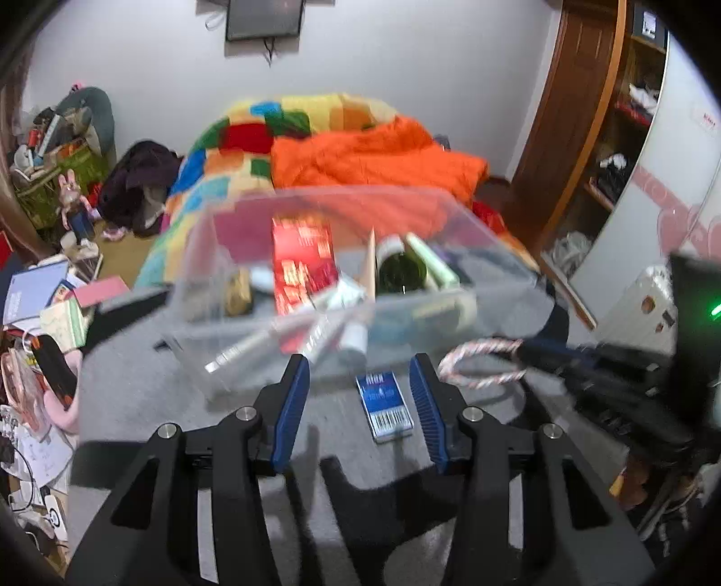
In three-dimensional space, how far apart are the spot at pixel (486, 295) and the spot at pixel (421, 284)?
~6.5 cm
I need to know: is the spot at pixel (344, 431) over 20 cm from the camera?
No
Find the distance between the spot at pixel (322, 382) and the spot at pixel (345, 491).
~7.9 cm
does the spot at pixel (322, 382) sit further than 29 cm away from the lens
No
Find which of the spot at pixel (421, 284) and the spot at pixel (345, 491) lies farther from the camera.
The spot at pixel (421, 284)
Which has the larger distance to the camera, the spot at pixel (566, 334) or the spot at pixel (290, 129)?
The spot at pixel (290, 129)
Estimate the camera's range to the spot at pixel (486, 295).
~17.8 cm
